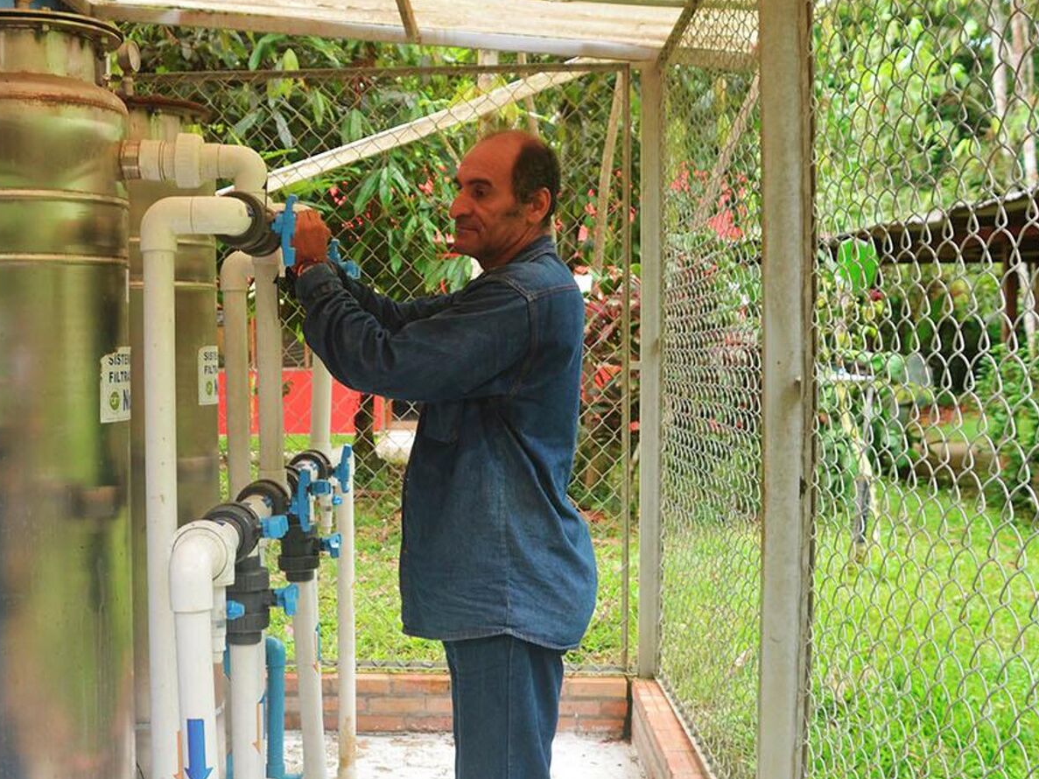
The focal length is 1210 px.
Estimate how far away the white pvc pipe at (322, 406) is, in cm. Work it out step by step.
Edge pixels: (321, 361), (320, 453)
Physical span ≈ 25.2 cm
Span in the image = √((321 − 320)² + (453 − 361)²) = 92 px
Depth = focal length × physical span ÷ span in the image = 1210 × 25.2 ÷ 92 = 331.4 cm
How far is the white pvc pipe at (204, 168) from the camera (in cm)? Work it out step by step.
Edge pixels: (124, 157), (266, 167)
Physical span ≈ 30.2 cm
Span in the image = √((266 − 124)² + (167 − 157)²) = 142 px
Depth = focal length × physical span ÷ span in the image = 1210 × 30.2 ÷ 142 = 257.3 cm
